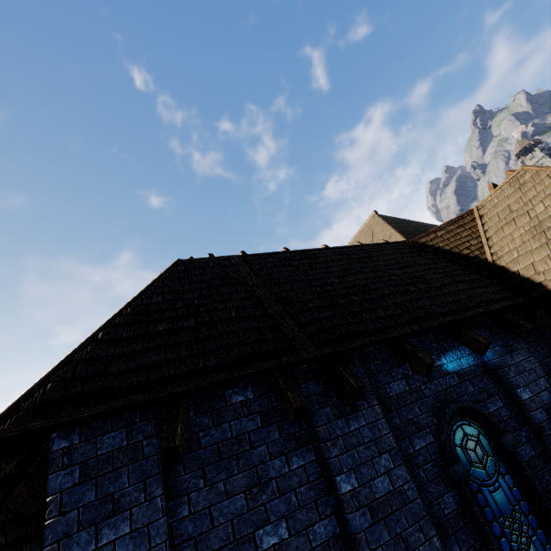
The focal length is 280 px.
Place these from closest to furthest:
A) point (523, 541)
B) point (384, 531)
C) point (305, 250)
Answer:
point (384, 531) → point (523, 541) → point (305, 250)

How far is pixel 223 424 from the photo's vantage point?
137 inches

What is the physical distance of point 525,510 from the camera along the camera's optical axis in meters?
4.00

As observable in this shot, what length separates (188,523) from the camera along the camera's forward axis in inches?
115

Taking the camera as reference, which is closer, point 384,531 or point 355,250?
point 384,531

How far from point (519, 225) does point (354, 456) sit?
6.96m

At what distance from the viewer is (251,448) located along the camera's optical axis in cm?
344

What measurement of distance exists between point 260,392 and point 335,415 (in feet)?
3.48

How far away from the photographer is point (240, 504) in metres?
3.11

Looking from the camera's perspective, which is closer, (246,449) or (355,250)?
(246,449)

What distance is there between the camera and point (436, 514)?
3.62m

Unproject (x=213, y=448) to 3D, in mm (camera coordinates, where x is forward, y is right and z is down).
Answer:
(3324, -753, 2083)

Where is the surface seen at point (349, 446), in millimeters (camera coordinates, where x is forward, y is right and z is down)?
(3568, 965, 2213)

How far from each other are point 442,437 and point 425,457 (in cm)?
41

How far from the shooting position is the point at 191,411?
3463mm

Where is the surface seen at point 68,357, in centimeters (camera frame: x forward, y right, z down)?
(334, -251, 100)

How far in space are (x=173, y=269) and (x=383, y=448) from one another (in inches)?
194

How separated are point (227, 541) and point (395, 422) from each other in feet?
8.80

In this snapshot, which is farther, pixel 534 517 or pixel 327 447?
pixel 534 517

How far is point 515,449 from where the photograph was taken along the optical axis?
4312mm

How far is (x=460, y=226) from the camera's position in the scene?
8469 mm

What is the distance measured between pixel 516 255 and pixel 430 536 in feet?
20.4

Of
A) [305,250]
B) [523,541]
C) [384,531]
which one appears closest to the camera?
[384,531]
